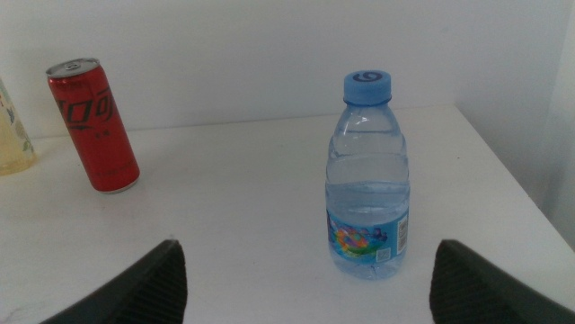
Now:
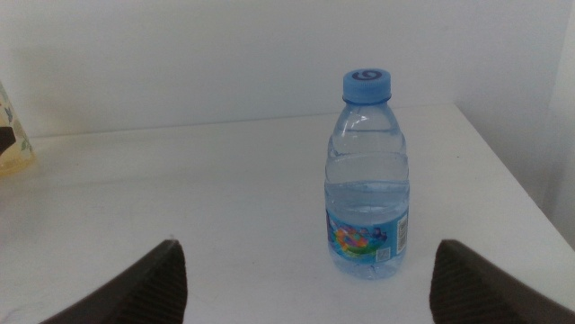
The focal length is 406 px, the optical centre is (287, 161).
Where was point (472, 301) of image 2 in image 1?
on the gripper
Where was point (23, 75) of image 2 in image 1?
[25, 76]
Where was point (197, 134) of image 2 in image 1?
[198, 135]
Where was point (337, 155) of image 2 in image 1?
[338, 156]
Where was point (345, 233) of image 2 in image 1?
[345, 233]
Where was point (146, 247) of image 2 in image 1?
[148, 247]
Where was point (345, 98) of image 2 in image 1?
[346, 99]
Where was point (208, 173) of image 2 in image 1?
[209, 173]
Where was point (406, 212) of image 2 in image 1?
[406, 213]
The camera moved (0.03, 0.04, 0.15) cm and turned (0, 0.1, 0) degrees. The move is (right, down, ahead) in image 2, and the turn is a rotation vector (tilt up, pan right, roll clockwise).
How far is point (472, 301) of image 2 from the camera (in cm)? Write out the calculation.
In image 1: it moves with the camera, so can't triangulate
Depth ≈ 9.5 cm
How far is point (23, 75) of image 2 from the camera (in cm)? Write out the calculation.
In image 1: (25, 76)
Lens distortion: small
With the camera's turn undone = (25, 76) rotated by (0, -0.1, 0) degrees = (24, 76)
Shift in x = 24 - 23 = 1 px, too small to triangulate
Depth ≈ 62.0 cm
